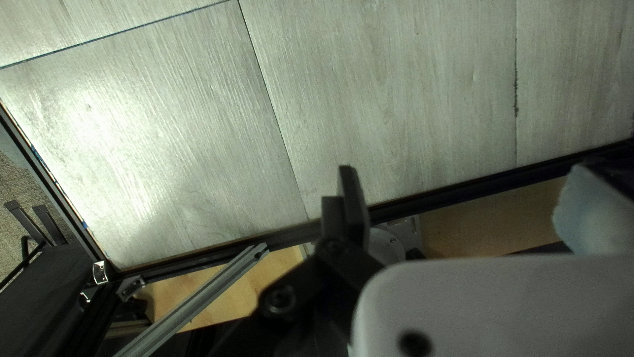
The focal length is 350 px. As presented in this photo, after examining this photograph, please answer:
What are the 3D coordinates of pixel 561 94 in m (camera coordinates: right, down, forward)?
(0.322, -0.106, 0.461)

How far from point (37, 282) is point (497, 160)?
149.4 centimetres

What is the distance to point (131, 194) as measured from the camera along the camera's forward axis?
486 mm

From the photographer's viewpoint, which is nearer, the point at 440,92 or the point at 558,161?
the point at 440,92

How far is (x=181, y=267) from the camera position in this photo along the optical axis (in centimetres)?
52.8

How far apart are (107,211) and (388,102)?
16.12 inches

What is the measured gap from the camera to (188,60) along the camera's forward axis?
1.356 ft

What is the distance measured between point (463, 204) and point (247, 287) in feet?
1.188

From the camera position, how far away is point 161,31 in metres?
0.397

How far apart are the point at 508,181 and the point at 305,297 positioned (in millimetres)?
486

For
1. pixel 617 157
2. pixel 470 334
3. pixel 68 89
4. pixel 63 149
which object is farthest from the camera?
pixel 617 157

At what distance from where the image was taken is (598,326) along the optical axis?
0.226 ft

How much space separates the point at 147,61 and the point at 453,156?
1.336 feet

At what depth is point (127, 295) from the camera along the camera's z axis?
1.691ft

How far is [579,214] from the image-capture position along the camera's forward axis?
0.452ft

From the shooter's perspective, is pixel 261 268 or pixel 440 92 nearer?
pixel 440 92

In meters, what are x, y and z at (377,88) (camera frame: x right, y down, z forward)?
(0.080, -0.109, 0.442)

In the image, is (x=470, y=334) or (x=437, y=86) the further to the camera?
(x=437, y=86)

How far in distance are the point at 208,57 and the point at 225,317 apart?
427mm

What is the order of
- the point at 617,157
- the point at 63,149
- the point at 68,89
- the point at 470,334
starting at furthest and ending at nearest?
the point at 617,157 → the point at 63,149 → the point at 68,89 → the point at 470,334

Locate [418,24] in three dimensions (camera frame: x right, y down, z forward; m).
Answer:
(0.122, -0.175, 0.411)

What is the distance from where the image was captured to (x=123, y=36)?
15.63 inches

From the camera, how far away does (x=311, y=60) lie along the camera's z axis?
1.383 feet
